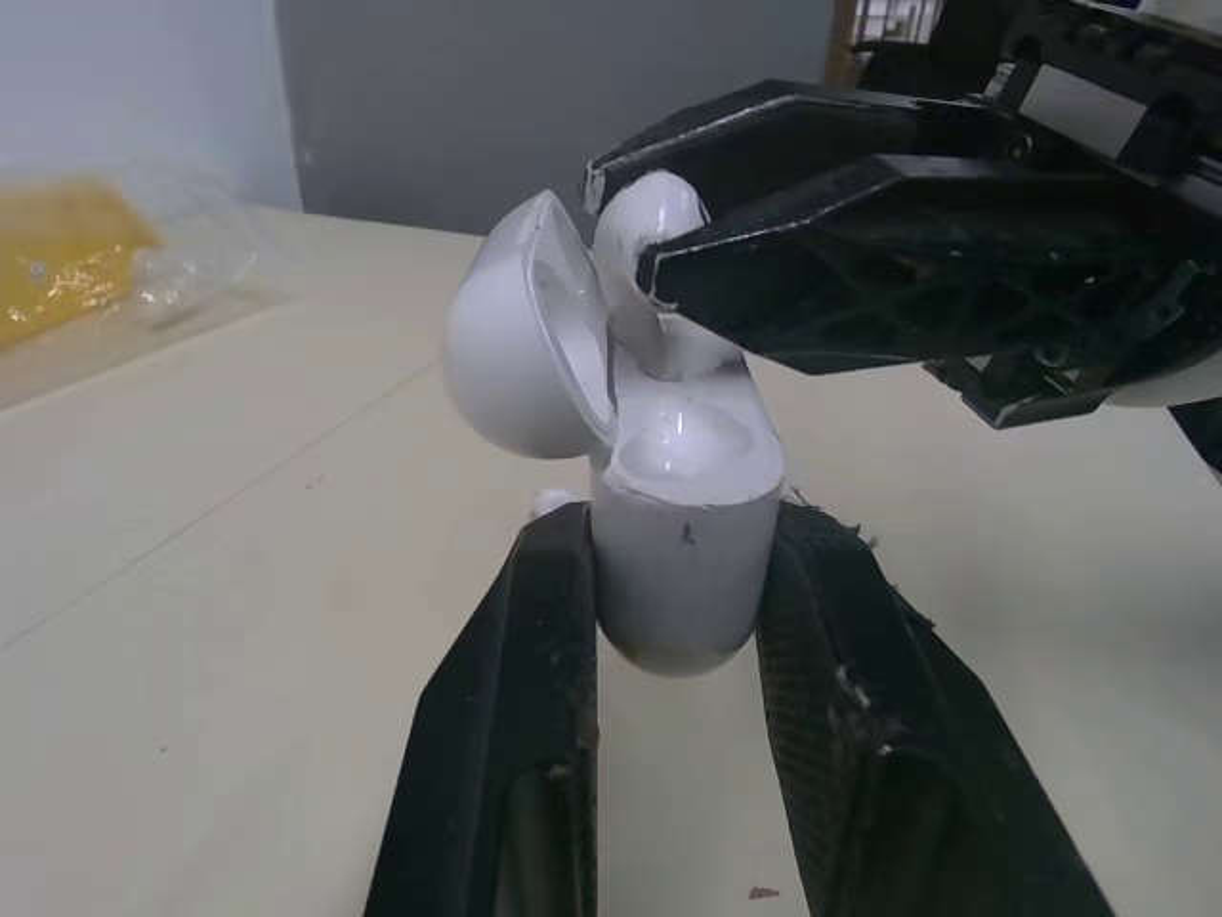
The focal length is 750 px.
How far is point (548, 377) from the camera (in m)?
0.072
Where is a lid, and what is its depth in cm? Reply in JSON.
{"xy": [527, 342], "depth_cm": 7.1}
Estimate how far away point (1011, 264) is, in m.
0.092
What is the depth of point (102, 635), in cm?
23.4
